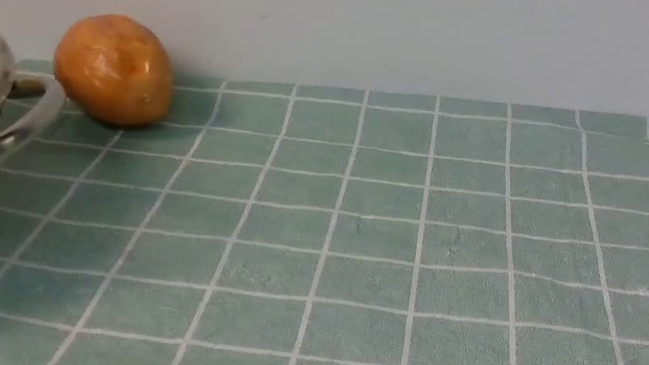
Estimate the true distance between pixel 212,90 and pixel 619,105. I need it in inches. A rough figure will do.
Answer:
11 inches
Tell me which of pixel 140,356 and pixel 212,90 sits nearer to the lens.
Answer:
Pixel 140,356
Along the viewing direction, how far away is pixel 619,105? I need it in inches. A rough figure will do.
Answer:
22 inches
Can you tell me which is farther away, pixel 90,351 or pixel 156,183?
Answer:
Pixel 156,183
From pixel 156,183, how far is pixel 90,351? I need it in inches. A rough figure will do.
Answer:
6 inches
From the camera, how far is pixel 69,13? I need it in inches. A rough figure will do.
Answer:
24 inches
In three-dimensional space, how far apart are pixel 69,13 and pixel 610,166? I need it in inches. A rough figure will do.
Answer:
15 inches
